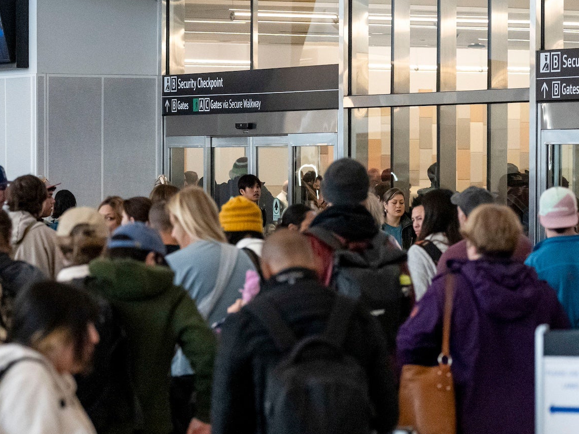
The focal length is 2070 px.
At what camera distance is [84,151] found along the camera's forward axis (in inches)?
1116

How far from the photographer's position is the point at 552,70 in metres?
21.2

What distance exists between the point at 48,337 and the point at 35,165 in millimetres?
22522

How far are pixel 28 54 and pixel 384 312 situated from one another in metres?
20.7

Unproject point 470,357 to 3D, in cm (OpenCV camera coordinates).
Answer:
(62, 48, 702)

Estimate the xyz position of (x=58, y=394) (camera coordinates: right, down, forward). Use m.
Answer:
(-0.60, 0.46, 5.36)

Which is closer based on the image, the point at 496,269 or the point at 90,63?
the point at 496,269

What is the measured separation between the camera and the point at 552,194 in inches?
356

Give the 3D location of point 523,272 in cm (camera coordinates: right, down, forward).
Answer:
(81, 19, 715)

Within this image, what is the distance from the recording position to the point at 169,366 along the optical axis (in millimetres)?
7394

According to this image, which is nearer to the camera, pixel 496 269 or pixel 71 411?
pixel 71 411

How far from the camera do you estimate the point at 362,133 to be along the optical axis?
24.9 meters

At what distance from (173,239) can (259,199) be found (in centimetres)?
1648

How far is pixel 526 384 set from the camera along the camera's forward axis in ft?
23.2

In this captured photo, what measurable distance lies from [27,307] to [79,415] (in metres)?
0.33

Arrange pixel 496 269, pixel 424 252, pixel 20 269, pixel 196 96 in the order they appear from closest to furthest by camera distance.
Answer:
1. pixel 496 269
2. pixel 20 269
3. pixel 424 252
4. pixel 196 96

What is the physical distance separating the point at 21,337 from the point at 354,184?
2.94m

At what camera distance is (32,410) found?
511 cm

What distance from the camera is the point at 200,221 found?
29.6 feet

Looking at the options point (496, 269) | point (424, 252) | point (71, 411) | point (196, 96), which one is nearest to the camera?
point (71, 411)

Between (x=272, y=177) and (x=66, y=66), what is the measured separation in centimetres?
339

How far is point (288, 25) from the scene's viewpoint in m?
26.9

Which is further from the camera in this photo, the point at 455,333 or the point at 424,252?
the point at 424,252
